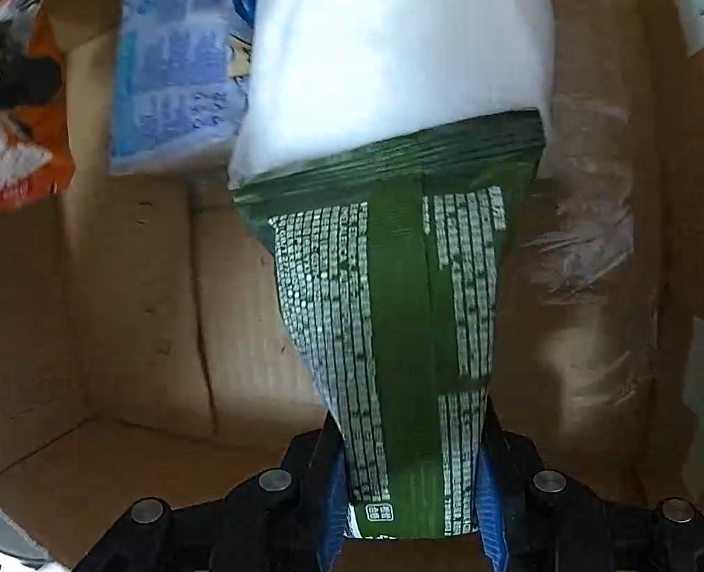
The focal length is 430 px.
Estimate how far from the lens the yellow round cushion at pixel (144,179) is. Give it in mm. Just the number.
Yellow round cushion not visible
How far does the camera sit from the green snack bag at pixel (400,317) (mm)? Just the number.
87
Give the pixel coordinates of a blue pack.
(176,71)
